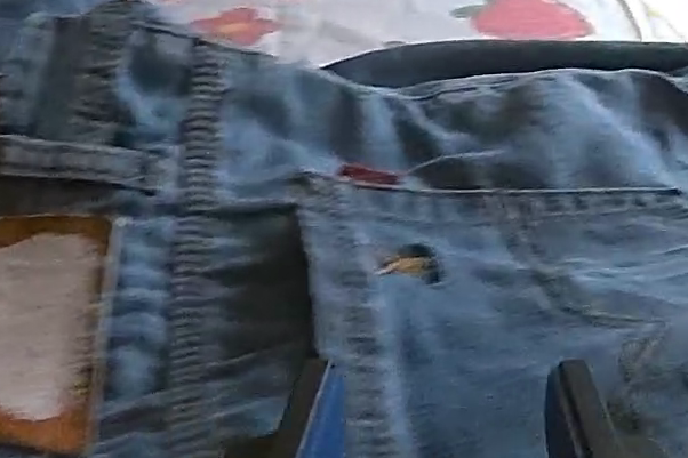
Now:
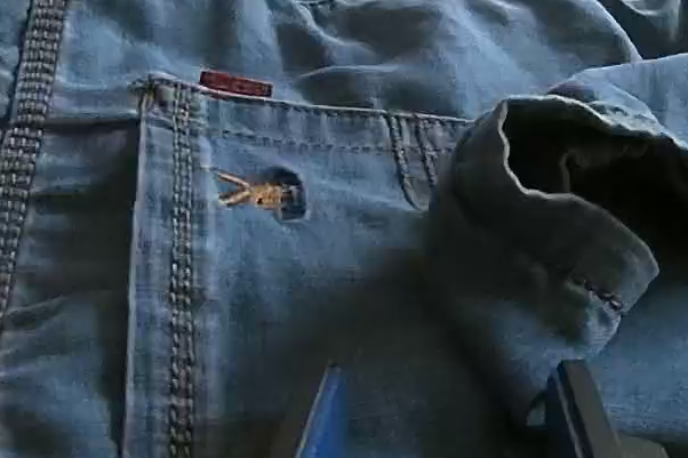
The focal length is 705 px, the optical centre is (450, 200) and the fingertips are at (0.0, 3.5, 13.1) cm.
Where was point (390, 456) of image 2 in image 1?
[529, 452]
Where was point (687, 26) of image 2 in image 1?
out of view
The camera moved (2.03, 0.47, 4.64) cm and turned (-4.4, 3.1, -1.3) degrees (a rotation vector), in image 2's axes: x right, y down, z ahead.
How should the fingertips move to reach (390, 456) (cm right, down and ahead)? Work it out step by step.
In image 1: (529, 452)
Lens distortion: too large to triangulate
Depth ≈ 12.0 cm
Right of the camera ≈ -1.1 cm
Down from the camera ≈ 4.6 cm
From the fingertips = (right, down, depth) - fingertips = (-1.1, 4.6, 12.0) - (0.0, 3.5, 13.1) = (-1.1, 1.1, -1.1) cm
Between the fingers? yes
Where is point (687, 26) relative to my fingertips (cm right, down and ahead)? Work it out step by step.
In image 1: out of view, so can't triangulate
Depth ≈ 26.2 cm
Right of the camera ≈ 9.4 cm
Down from the camera ≈ -6.9 cm
From the fingertips = (right, down, depth) - fingertips = (9.4, -6.9, 26.2) - (0.0, 3.5, 13.1) = (9.4, -10.4, 13.1) cm
Between the fingers? no
